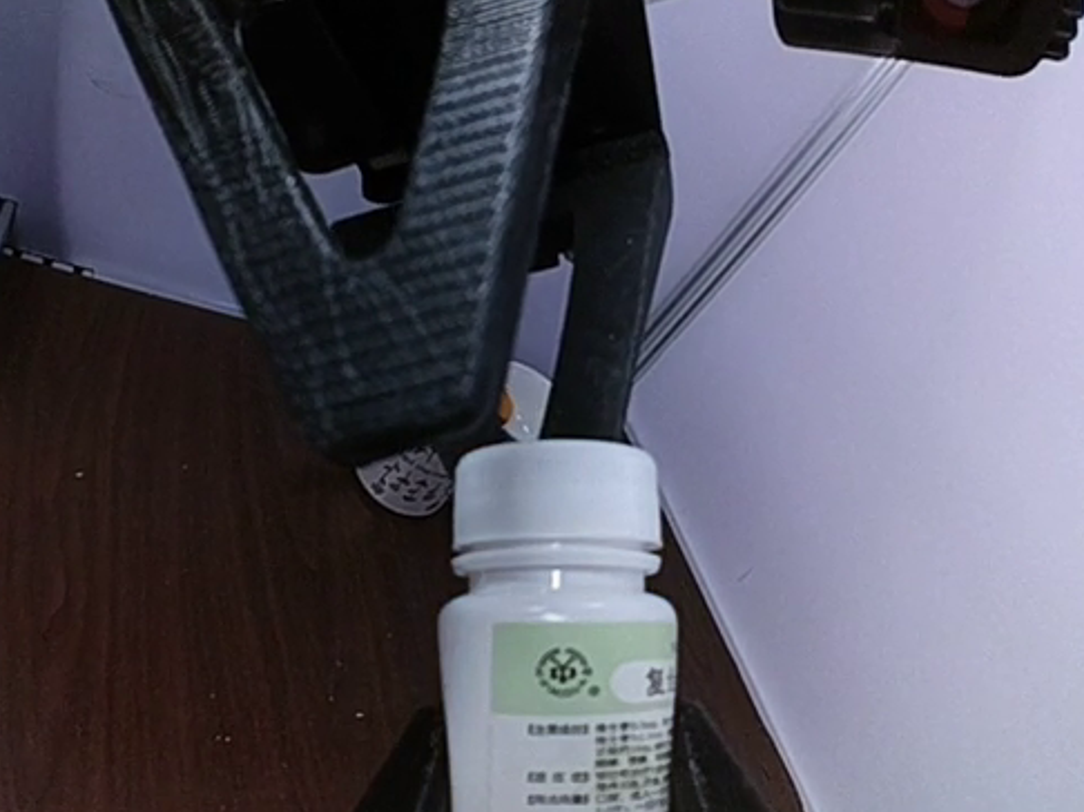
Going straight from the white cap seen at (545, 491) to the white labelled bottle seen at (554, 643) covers 17 mm.
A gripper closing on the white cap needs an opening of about 11 mm.
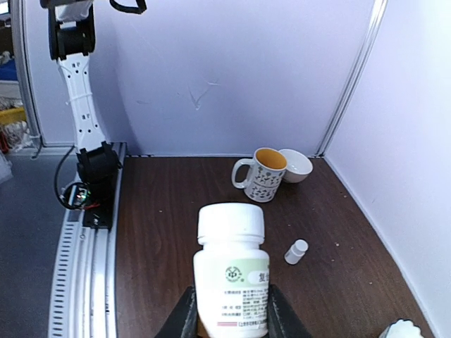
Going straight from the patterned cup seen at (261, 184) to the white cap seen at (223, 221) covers 505 mm.
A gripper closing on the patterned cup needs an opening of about 116 mm.
